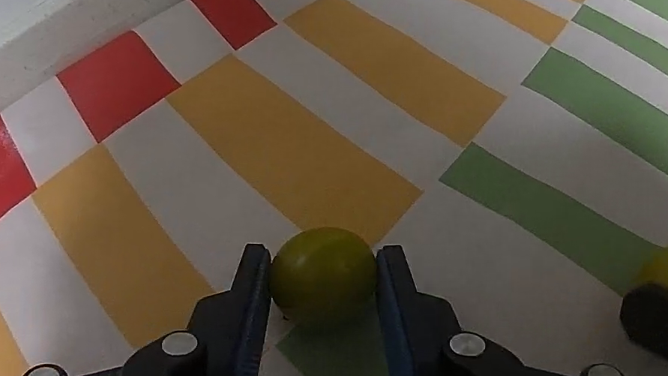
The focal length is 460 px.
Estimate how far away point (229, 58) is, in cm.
20.1
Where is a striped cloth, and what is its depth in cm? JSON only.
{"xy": [475, 100], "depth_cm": 18.0}
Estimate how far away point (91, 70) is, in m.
0.181
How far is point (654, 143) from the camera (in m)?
0.162
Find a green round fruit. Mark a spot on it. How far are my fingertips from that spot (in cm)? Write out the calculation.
Where the fingertips would meet: pixel (321, 261), depth ≈ 13.1 cm
Green round fruit: pixel (325, 273), depth ≈ 11.0 cm
Ahead = object depth - fingertip depth = 11.0 - 13.1 = -2.1 cm
Right of the fingertips ≈ 0.1 cm
Down from the fingertips ≈ -0.2 cm
Total distance = sqrt(ahead^2 + right^2 + down^2) = sqrt((-2.1)^2 + 0.1^2 + (-0.2)^2) = 2.1 cm
